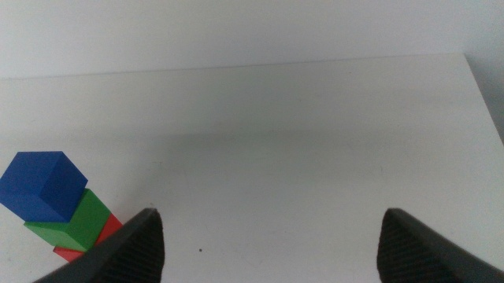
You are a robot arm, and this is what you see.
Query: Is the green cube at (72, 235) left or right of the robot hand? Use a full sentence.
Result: In this image, the green cube at (72, 235) sits on the gripper's left.
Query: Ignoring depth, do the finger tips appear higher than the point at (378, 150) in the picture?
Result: No.
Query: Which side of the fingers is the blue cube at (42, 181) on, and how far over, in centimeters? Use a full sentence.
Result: The side offset from the fingertips to the blue cube at (42, 181) works out to 19.6 cm to the left.
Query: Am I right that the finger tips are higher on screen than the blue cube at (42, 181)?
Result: No.
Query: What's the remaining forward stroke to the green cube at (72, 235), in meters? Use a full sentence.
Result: Moving straight along its axis, the tool tip reaches the level of the green cube at (72, 235) after 0.199 m.
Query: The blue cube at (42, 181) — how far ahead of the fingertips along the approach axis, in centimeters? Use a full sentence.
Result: In the pointing direction, the distance still to close between the jaws and the blue cube at (42, 181) is 18.9 cm.
